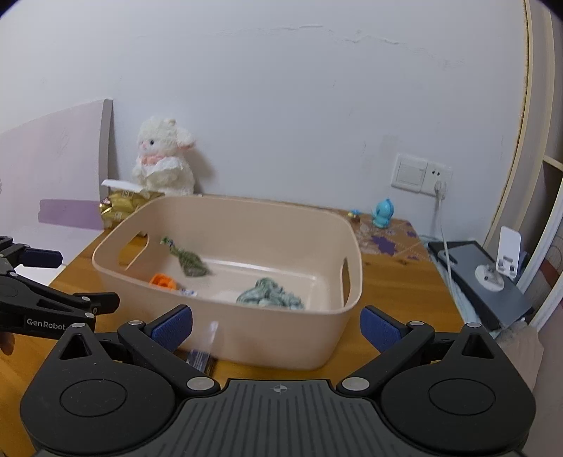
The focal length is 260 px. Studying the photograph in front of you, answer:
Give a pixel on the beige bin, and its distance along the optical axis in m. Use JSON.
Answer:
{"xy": [225, 338], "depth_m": 0.240}

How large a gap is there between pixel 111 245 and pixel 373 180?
0.586 m

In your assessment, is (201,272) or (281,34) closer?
(201,272)

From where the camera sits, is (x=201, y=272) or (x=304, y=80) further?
(x=304, y=80)

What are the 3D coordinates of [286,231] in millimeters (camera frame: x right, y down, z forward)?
(12, -25, 391)

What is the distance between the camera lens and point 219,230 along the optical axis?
404 millimetres

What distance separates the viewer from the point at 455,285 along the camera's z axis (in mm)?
521

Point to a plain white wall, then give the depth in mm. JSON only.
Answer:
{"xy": [282, 105], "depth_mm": 548}

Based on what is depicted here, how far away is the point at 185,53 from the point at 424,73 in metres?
0.575

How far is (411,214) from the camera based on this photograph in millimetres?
656

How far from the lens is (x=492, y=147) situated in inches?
20.13

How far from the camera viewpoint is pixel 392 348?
7.3cm

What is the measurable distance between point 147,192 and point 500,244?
0.781 metres

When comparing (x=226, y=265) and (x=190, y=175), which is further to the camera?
(x=190, y=175)

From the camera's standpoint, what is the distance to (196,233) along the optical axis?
1.348 ft

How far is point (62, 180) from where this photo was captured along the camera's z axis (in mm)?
592

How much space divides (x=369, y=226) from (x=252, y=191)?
1.011 feet

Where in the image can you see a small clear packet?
(202,346)

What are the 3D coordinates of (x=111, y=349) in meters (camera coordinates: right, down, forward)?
(-0.060, 0.036, 0.075)

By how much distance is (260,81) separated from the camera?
0.519 metres
